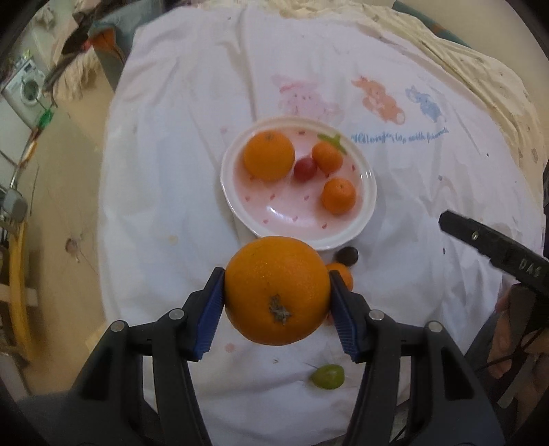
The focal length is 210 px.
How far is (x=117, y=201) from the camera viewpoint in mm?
217

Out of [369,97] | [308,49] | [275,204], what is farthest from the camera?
[308,49]

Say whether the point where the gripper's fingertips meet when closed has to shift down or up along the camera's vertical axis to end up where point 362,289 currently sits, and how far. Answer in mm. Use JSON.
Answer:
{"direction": "down", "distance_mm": 45}

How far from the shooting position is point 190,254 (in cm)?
20.9

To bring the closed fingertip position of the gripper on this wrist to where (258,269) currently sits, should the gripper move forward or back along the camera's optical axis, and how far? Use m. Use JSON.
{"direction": "back", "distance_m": 0.036}

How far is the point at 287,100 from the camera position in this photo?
0.320 meters

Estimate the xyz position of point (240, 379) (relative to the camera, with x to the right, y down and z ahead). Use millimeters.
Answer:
(-35, 156, 163)

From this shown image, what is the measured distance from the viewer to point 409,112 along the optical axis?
34.2 centimetres

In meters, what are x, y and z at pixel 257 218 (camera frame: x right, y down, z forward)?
(-0.020, -0.002, 0.239)

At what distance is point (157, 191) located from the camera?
8.49 inches

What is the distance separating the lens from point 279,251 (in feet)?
0.331

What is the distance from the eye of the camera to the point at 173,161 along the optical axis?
0.800 ft

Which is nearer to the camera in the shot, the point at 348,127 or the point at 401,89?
the point at 348,127

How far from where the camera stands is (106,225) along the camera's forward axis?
0.692ft

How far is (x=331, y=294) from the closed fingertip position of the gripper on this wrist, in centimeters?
4.2

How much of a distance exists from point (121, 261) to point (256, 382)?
7.71 inches

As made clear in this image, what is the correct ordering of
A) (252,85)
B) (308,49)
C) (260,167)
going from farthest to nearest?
(308,49) > (252,85) > (260,167)

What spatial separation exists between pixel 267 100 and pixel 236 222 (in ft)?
0.711

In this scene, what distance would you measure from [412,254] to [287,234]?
0.169m

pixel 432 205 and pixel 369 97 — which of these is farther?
pixel 369 97

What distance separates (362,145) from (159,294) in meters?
0.339

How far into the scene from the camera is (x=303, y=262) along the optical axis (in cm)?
9.9

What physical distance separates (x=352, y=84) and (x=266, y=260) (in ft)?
1.387

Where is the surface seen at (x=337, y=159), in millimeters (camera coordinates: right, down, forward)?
(79, -78, 255)

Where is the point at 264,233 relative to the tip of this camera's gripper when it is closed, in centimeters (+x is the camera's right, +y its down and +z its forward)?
(-1.2, -2.1, 9.1)

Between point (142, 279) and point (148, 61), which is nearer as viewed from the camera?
point (142, 279)

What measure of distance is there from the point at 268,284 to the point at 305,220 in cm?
17.2
